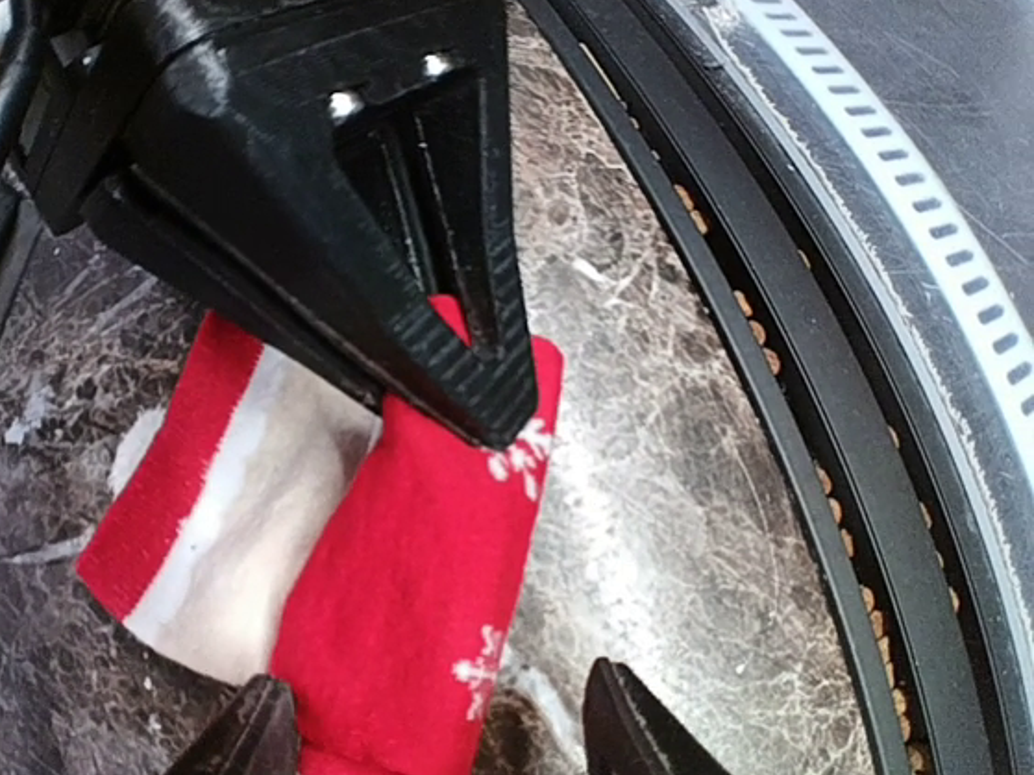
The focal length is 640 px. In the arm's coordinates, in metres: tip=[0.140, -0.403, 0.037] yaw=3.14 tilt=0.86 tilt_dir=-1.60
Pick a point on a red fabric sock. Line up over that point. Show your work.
Red fabric sock: pixel (402, 600)
Going straight down, the gripper lands at: (440, 694)
Error right in the image ≈ -0.006 m
Error up in the image ≈ 0.015 m
Image right, in the arm's axes = (cos(yaw), sin(yaw)) = (cos(3.14), sin(3.14)) = (-1.000, 0.002)
Image up, in the arm's axes = (-sin(yaw), cos(yaw)) = (-0.002, -1.000)
Move = error right × image right + error up × image up = -0.006 × (-1.000, 0.002) + 0.015 × (-0.002, -1.000) = (0.006, -0.015) m
New position = tip + move = (0.140, -0.403) + (0.006, -0.015) = (0.146, -0.418) m
Length of the move = √(0.006² + (-0.015)²) = 0.016 m
Already lined up (within 0.02 m)? 0.016 < 0.02, so yes
